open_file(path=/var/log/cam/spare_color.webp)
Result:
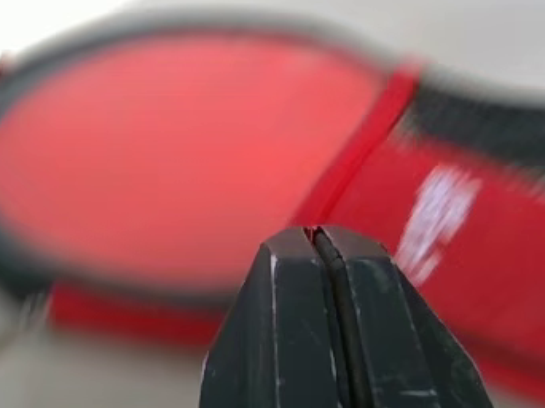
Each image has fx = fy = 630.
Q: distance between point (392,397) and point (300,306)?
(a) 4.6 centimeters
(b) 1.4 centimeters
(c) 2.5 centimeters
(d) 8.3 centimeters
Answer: b
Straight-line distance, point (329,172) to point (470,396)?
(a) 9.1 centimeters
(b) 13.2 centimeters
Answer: b
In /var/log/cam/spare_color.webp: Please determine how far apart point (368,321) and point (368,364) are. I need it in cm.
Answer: 0.6 centimeters.
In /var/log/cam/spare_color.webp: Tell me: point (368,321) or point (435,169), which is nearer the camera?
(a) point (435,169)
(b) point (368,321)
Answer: b
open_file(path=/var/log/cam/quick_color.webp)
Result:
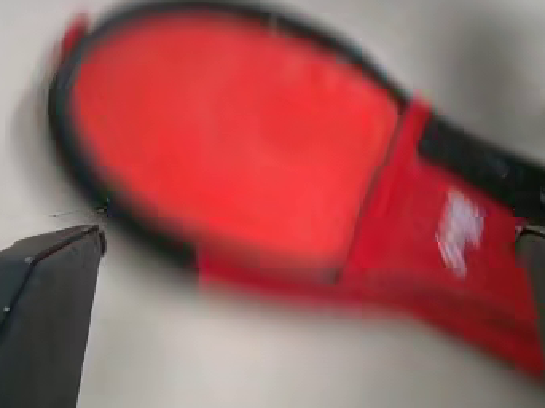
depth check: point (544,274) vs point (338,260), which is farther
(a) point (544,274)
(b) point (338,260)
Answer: b
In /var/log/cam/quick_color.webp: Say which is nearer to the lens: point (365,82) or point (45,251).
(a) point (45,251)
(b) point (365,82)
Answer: a
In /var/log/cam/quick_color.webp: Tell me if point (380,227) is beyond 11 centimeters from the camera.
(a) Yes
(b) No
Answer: a
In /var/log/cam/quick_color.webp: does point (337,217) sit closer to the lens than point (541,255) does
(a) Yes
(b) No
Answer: b
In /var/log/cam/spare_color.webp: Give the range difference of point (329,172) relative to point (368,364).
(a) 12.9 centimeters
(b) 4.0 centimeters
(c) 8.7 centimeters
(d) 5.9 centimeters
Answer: a
